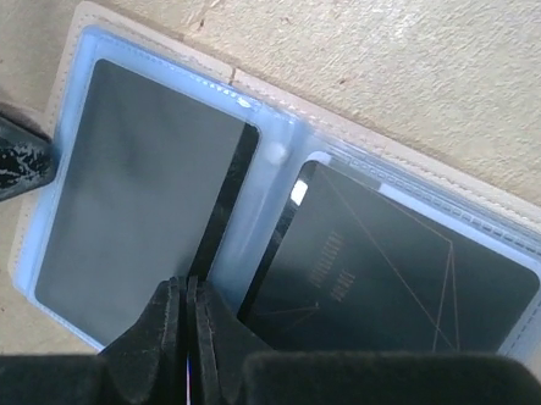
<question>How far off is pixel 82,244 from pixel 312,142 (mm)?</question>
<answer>84 mm.</answer>
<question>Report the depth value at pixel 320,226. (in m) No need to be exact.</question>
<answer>0.14 m.</answer>
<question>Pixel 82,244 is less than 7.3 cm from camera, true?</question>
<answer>No.</answer>
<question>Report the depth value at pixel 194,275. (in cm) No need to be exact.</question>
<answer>15 cm.</answer>
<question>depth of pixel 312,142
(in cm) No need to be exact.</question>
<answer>14 cm.</answer>
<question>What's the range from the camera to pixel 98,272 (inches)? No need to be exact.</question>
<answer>7 in.</answer>
